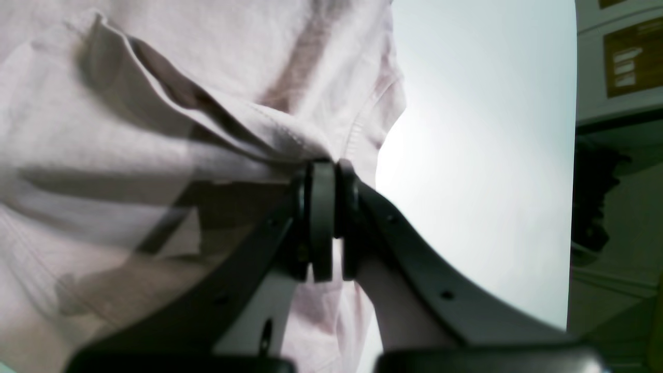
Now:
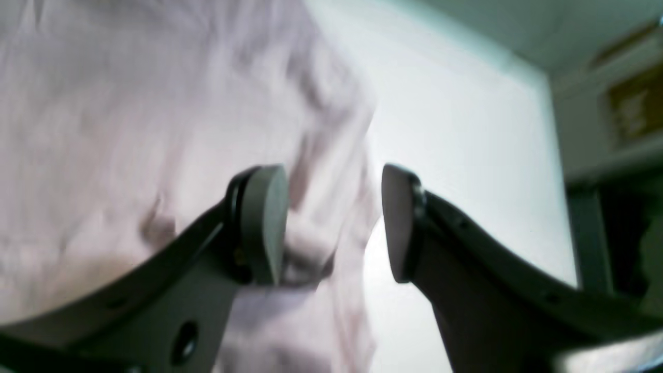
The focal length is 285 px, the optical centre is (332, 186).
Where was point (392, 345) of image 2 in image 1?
hidden
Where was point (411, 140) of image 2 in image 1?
[439, 30]
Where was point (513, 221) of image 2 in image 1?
[527, 145]
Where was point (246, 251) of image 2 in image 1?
on the gripper
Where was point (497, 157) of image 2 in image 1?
[522, 73]
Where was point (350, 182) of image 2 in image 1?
[368, 65]
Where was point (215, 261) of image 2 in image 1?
on the gripper
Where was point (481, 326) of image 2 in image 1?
on the gripper
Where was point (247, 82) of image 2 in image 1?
out of view
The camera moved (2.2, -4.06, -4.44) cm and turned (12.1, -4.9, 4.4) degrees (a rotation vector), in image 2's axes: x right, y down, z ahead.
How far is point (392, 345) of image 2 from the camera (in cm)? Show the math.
Match in image 1: hidden, so can't triangulate
Depth ~ 22.8 cm
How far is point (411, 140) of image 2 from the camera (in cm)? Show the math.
Match in image 1: (439, 30)
Lens distortion: small
With the camera's turn undone = (439, 30) rotated by (-12.1, 4.9, -4.4) degrees = (447, 89)
Shift in y = 89 - 140 = -51 px
Pixels from centre = 89 - 186 = -97 px
Depth = (focal length * move down - pixels from centre * move ahead) / shift = (285 * (-4.06) - (-97) * (-4.44)) / (-51) = (-1157.1 - 430.68) / (-51) = -1587.78 / (-51) = 31.1 cm
